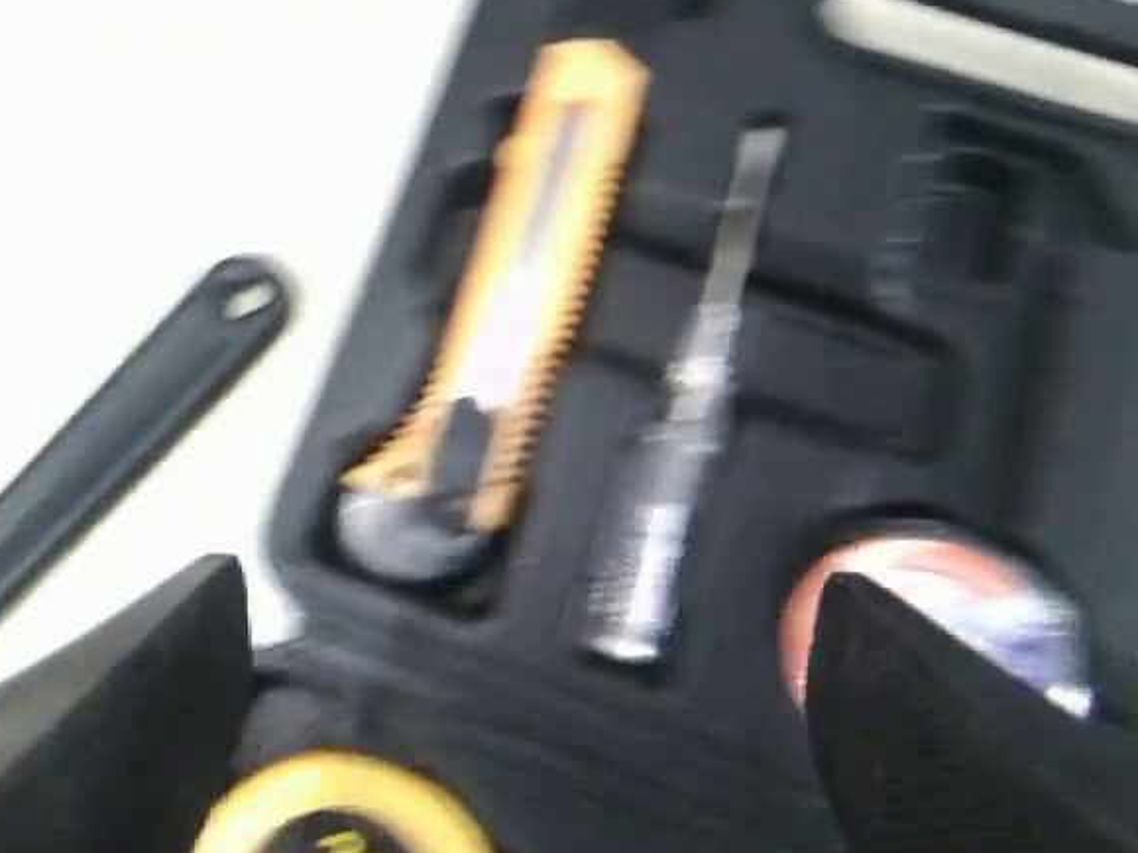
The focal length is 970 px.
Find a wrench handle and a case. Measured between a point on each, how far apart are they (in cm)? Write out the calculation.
Wrench handle: pixel (97, 460), depth ~ 23.3 cm
Case: pixel (981, 313), depth ~ 23.7 cm
Offset across the image ~ 21.6 cm
Depth offset = 23.7 - 23.3 = 0.4 cm
Distance = sqrt(offset across the image**2 + depth offset**2) = sqrt(21.6**2 + 0.4**2) = 21.6 cm
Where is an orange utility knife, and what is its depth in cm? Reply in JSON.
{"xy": [510, 293], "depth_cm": 23.3}
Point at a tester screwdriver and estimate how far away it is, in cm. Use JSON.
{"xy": [677, 431], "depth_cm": 22.0}
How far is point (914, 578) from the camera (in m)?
0.208
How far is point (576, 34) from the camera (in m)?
0.261
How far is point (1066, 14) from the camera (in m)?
0.268
